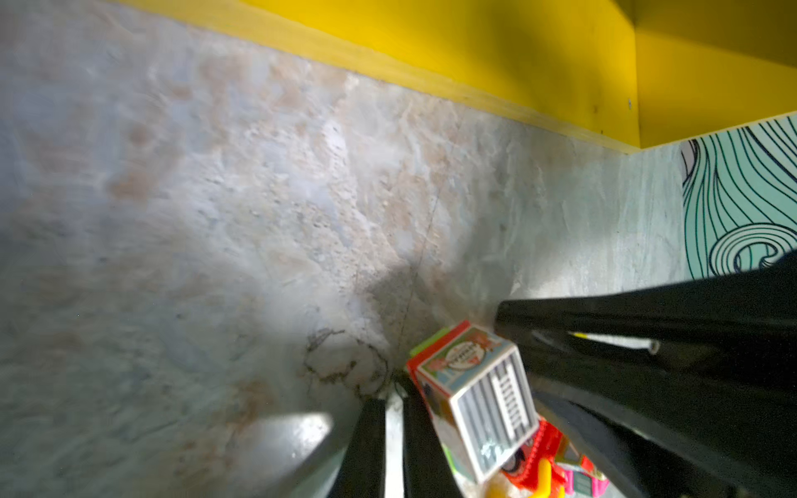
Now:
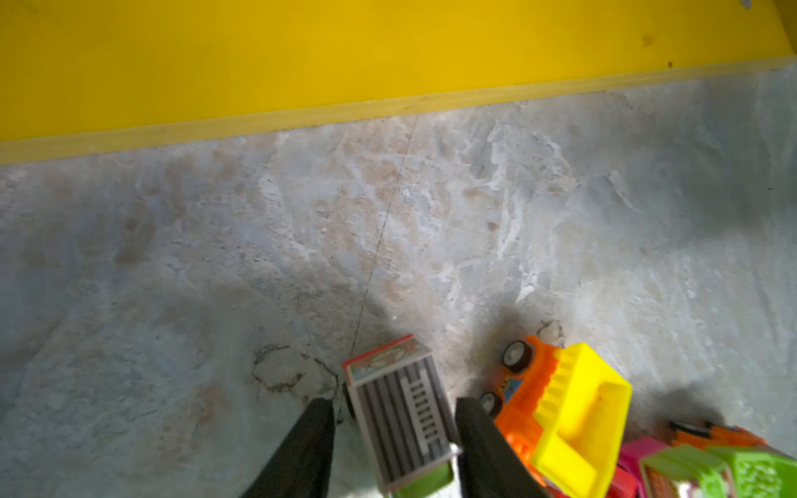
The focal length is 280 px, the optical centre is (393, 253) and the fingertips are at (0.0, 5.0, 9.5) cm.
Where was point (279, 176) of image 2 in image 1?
[346, 128]
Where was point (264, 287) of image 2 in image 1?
[323, 260]
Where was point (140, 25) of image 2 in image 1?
out of view
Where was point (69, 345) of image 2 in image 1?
[5, 327]
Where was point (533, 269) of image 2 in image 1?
[521, 269]
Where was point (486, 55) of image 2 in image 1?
[520, 74]
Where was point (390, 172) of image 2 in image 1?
[442, 157]
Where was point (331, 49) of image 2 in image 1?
out of view
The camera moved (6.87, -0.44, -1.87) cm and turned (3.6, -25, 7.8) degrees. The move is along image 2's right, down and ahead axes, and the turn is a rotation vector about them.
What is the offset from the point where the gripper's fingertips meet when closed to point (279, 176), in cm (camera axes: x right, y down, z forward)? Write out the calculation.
In image 1: (346, 128)
Lens distortion: small
Without the rotation = (346, 128) rotated by (-3.6, 25, -7.8) degrees = (454, 147)
Shift in x = 454 - 279 = 175 px
Pixels from centre = 454 - 393 = 61 px
Depth = (focal length * move right - pixels from centre * move ahead) / shift = (280 * 6.87 - 61 * (-1.87)) / 175 = (1923.6 - (-114.07)) / 175 = 2037.67 / 175 = 11.6 cm
Right of the camera ≈ -4.7 cm
Down from the camera ≈ -3.0 cm
Offset = (right, down, depth) - fingertips = (-4.7, -3.0, 11.6) - (0.0, 5.0, 9.5) = (-4.7, -8.0, 2.1) cm
Would closing now pinch that exact spot? no
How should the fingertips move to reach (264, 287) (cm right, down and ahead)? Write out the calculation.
In image 1: (323, 260)
Lens distortion: small
Without the rotation = (323, 260) rotated by (-3.6, 25, -7.8) degrees = (450, 279)
Shift in x = 450 - 264 = 186 px
Pixels from centre = 450 - 393 = 57 px
Depth = (focal length * move right - pixels from centre * move ahead) / shift = (280 * 6.87 - 57 * (-1.87)) / 186 = (1923.6 - (-106.59)) / 186 = 2030.19 / 186 = 10.9 cm
Right of the camera = (x - centre x) * depth / focal length = (264 - 393) * 10.9 / 280 = -5.0 cm
Down from the camera = (y - centre y) * depth / focal length = (287 - 253) * 10.9 / 280 = 1.3 cm
Offset = (right, down, depth) - fingertips = (-5.0, 1.3, 10.9) - (0.0, 5.0, 9.5) = (-5.0, -3.7, 1.4) cm
Would closing now pinch that exact spot? no
